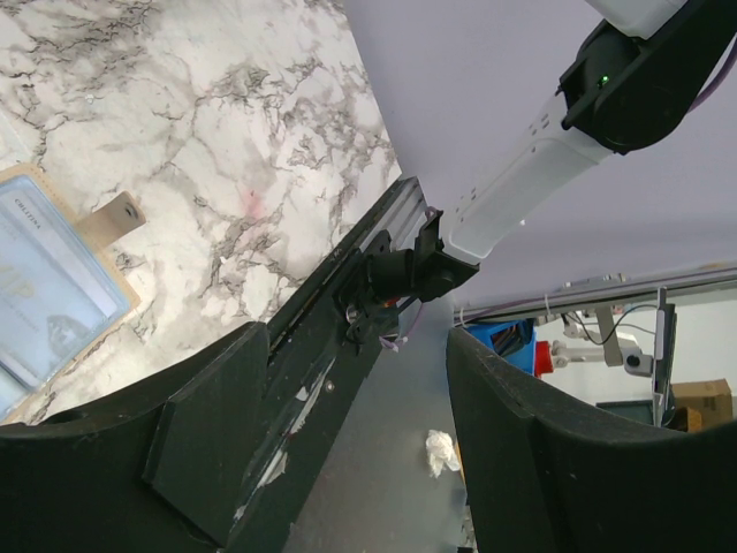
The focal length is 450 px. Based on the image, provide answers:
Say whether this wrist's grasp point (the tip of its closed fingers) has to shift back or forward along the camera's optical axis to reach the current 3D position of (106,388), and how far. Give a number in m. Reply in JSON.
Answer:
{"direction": "forward", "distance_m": 0.127}

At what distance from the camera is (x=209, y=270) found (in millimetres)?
367

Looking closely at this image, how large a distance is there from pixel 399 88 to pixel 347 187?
26.9 centimetres

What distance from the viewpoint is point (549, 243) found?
825mm

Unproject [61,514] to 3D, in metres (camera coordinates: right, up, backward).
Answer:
(-0.040, -0.030, -0.058)

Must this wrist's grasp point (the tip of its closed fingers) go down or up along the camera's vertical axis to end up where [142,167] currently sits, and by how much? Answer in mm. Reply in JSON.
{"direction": "up", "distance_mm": 102}

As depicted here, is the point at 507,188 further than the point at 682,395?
No

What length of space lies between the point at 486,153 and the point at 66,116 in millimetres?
652

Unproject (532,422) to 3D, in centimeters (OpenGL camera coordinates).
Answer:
(2.7, -2.3, -7.4)

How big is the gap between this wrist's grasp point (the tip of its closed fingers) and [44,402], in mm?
203

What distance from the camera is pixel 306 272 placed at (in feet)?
1.611

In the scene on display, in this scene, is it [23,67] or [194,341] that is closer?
[23,67]

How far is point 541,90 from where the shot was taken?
2.332 ft

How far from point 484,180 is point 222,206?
25.7cm

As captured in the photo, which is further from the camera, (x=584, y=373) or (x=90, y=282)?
(x=584, y=373)

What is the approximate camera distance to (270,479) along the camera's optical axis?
382mm

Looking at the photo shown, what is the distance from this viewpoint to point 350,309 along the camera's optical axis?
0.542 m

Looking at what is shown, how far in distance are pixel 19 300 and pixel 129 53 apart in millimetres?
205

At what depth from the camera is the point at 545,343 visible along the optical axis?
4.721 feet

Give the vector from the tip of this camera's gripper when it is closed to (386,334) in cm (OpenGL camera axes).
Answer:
(2.7, -5.4, -47.5)

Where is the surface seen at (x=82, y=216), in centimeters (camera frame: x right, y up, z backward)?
(-18.2, 4.2, -28.1)

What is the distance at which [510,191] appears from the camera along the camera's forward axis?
1.414 feet

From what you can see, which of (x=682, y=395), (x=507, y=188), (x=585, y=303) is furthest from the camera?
(x=682, y=395)

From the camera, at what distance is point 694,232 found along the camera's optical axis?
73.9cm

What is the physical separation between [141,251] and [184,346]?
0.075 metres

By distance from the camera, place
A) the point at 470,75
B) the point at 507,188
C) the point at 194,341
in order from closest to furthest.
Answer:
the point at 194,341
the point at 507,188
the point at 470,75

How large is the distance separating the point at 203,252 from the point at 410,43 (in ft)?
1.806
